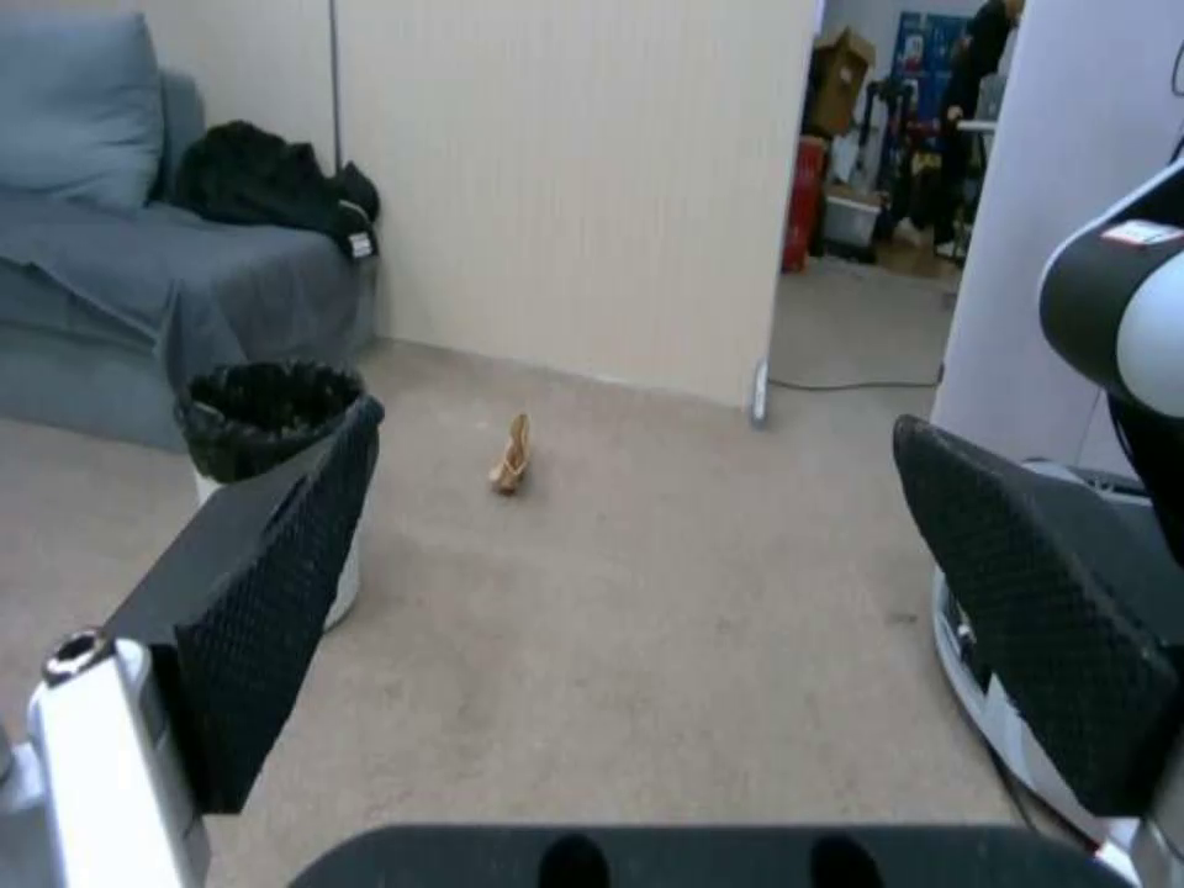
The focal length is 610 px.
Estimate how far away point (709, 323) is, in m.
1.741
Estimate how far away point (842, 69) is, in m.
5.045
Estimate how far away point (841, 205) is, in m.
4.148
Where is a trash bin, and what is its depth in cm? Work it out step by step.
Position in the image: (285, 408)
Edges: (187, 445), (340, 369)
Span in pixels = sqrt((340 - 187)**2 + (445 - 369)**2) = 171 px
Real span ~ 23.6 cm
Distance = focal length * real span / span in pixels = 610 * 23.6 / 171 = 84.2 cm
